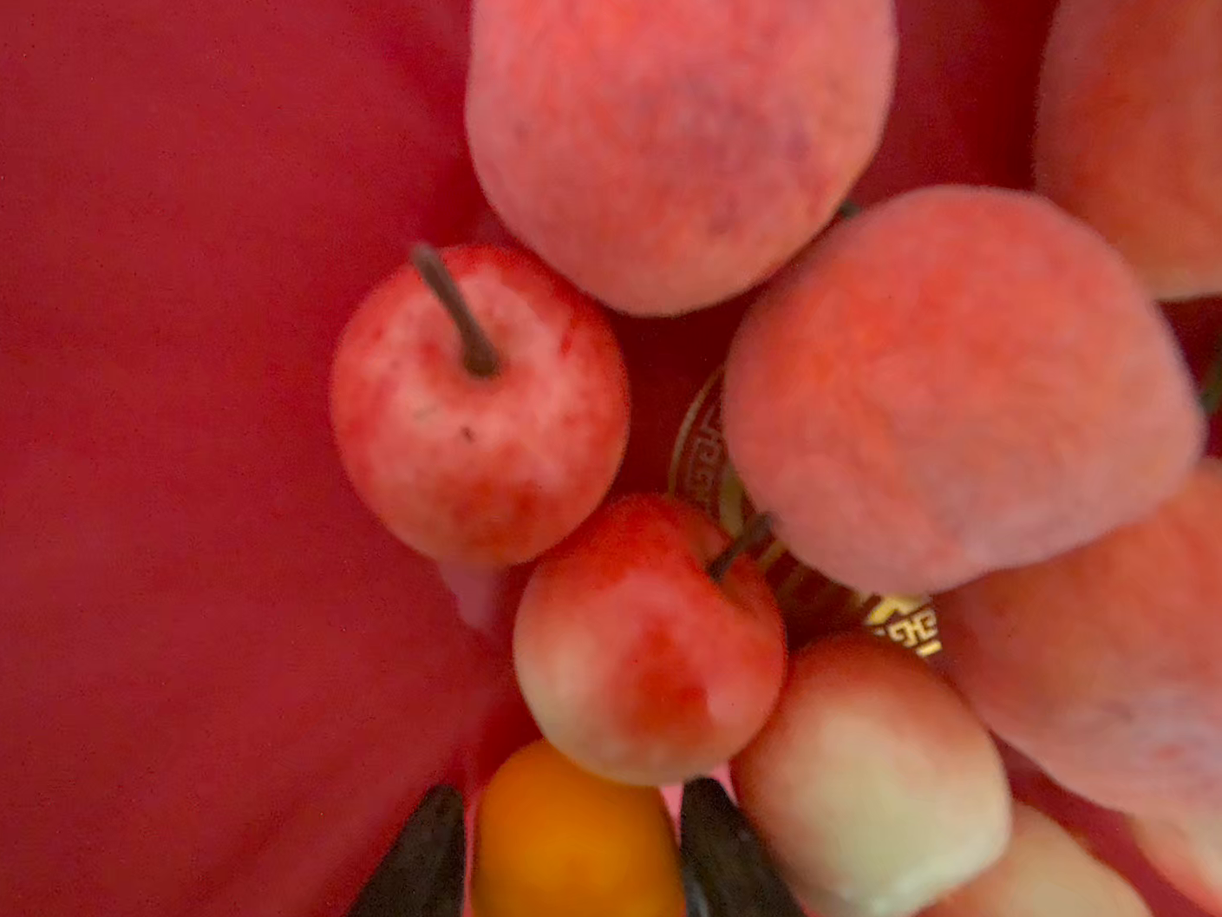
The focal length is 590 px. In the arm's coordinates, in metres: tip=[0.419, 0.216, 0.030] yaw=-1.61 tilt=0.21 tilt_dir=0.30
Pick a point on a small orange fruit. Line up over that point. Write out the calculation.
Small orange fruit: at (572, 874)
Going straight down, the gripper lands at: (576, 816)
Offset right in the picture ≈ 0.000 m
Offset up in the picture ≈ 0.005 m, ignoring height (the point only appears below the landing spot because of the viewpoint)
Picture right, in the arm's axes = (cos(yaw), sin(yaw)) = (cos(-1.61), sin(-1.61)) = (-0.039, -0.999)
Picture up, in the arm's axes = (-sin(yaw), cos(yaw)) = (0.999, -0.039)
Move = offset right · picture right + offset up · picture up = 0.000 · (-0.039, -0.999) + 0.005 · (0.999, -0.039) = (0.005, 0.000) m
Goal = tip + move = (0.419, 0.216) + (0.005, 0.000) = (0.424, 0.216) m
Distance to move = √(0.005² + 0.000²) = 0.005 m
Lined up already (within 0.02 m)? 0.005 < 0.02, so yes
